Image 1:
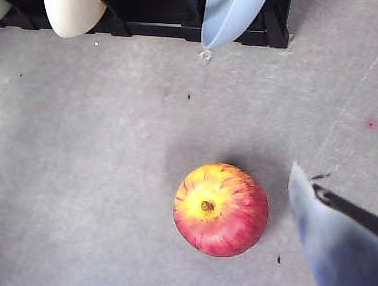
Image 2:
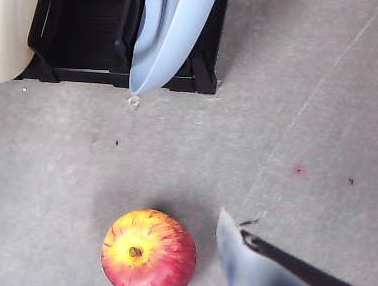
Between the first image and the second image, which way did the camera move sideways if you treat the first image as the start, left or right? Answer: right
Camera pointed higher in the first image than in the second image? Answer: no
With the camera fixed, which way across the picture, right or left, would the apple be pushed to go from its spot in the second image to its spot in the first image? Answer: right
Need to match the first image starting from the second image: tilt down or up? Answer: down
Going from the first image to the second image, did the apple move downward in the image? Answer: yes
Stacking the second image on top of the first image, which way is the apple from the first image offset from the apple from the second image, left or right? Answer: right
